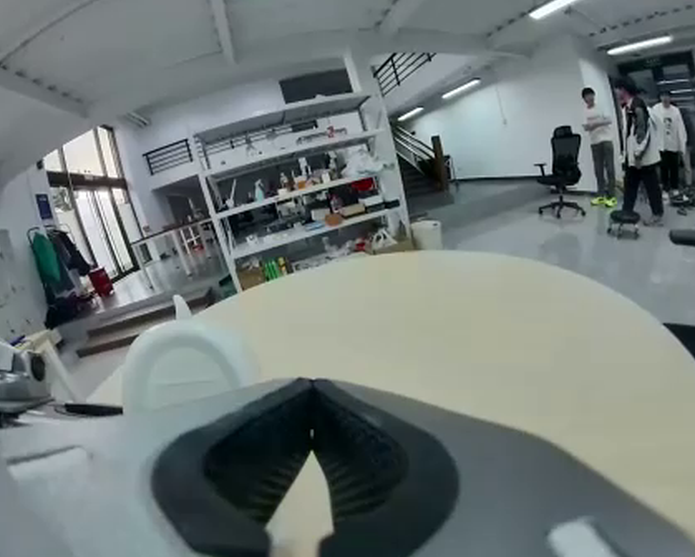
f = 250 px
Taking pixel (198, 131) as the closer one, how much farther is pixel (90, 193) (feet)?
6.1 ft
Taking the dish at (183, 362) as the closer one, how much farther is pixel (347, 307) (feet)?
1.4 ft
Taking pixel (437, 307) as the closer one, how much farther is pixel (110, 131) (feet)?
12.4 ft
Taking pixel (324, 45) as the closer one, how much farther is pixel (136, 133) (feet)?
7.2 ft
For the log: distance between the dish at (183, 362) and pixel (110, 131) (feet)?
27.9 ft
